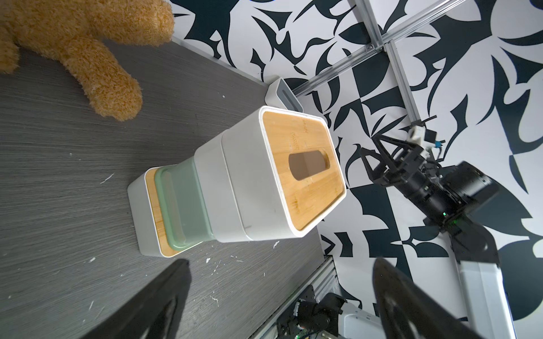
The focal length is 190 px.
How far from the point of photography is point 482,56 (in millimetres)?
580

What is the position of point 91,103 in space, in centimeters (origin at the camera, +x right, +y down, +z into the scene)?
(-28.0, -8.4, 28.6)

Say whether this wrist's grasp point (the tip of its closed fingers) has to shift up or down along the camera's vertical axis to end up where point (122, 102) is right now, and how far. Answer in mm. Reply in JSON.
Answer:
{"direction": "up", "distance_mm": 137}

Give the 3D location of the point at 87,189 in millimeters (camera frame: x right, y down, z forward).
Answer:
(-298, 39, 299)

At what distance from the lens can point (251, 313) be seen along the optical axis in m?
0.469

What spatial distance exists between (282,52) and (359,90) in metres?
0.354

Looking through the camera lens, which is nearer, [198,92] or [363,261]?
[198,92]

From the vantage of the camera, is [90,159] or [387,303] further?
[90,159]

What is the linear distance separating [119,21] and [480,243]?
68.7 centimetres

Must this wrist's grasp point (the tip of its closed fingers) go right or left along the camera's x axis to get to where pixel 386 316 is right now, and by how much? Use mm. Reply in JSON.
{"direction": "right", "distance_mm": 49}

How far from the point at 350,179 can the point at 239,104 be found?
53.7 centimetres

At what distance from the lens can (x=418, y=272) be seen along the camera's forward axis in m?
0.672

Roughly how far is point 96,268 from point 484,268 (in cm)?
63.8

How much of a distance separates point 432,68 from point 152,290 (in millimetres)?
892

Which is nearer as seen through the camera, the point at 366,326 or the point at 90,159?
the point at 90,159

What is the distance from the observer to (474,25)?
592mm

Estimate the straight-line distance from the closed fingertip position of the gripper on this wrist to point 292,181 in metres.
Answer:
0.102

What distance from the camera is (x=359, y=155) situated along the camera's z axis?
0.794 metres

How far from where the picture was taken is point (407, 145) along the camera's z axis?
37.0 cm

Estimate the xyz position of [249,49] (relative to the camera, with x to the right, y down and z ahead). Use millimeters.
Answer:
(-92, -361, 647)

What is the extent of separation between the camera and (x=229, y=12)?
51.0cm

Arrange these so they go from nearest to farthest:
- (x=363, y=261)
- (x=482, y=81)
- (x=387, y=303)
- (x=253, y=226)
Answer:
(x=387, y=303)
(x=253, y=226)
(x=482, y=81)
(x=363, y=261)

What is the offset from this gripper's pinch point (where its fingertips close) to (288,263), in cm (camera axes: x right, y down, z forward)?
(3.9, 25.9, 52.8)

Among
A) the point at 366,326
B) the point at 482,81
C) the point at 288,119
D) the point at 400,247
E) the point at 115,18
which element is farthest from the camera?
the point at 400,247

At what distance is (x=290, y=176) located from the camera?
0.191m

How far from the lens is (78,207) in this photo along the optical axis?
286 mm

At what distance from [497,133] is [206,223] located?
818 millimetres
